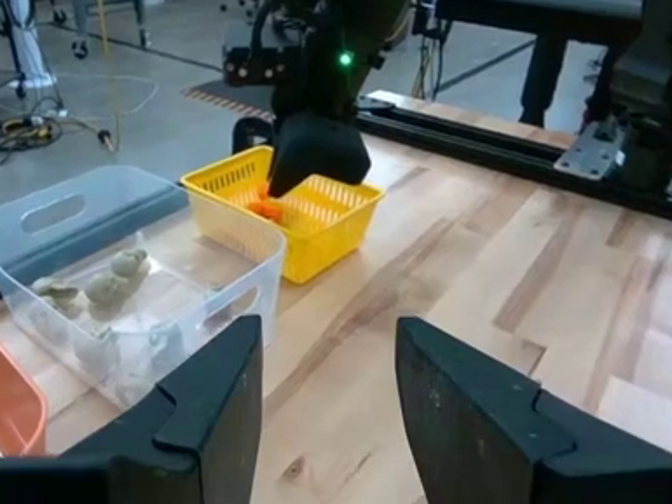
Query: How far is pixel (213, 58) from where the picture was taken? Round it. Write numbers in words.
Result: Four hundred sixteen centimetres.
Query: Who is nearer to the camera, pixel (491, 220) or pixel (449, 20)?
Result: Pixel (491, 220).
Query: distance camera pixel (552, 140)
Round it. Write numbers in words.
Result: Seventy-five centimetres.
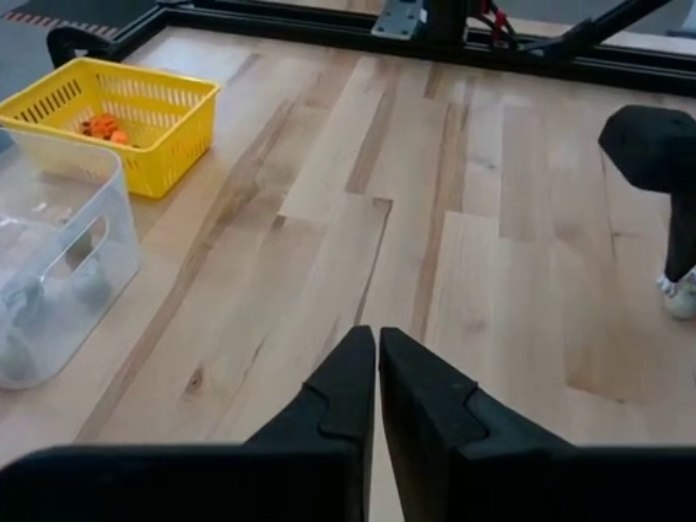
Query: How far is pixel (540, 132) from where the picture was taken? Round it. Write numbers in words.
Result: Forty-eight centimetres.
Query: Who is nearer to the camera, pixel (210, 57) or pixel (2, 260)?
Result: Pixel (2, 260).
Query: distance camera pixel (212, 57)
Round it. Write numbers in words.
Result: Fifty-seven centimetres.
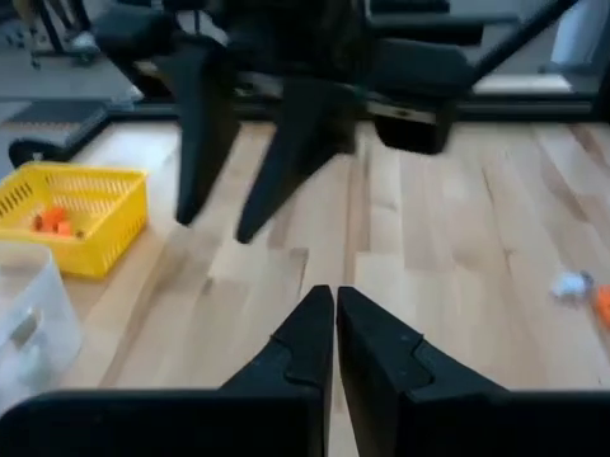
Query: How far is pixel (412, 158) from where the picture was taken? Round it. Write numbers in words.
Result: Fifty-one centimetres.
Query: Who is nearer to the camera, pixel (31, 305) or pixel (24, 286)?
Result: Pixel (31, 305).
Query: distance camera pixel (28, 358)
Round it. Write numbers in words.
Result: Twenty-six centimetres.
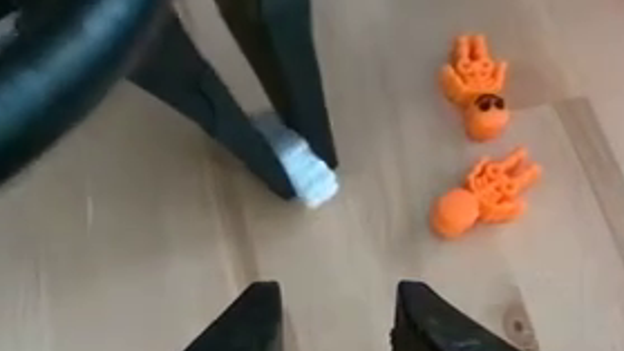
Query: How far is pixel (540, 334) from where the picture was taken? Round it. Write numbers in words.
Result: Twenty centimetres.
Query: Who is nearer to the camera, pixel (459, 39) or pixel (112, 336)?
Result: Pixel (112, 336).
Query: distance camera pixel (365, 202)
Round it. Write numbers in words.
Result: Twenty-two centimetres.
